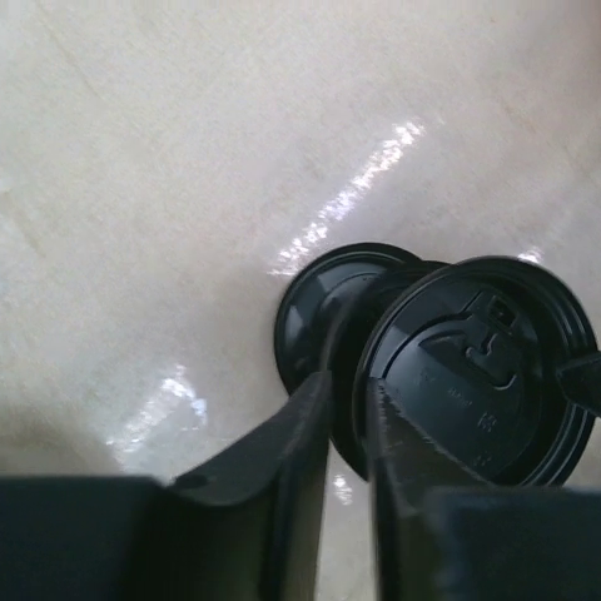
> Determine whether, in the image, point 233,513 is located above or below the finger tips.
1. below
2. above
1
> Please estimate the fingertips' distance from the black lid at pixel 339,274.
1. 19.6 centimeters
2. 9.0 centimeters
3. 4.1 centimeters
2
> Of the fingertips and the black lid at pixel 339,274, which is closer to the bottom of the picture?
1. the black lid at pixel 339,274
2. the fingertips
2
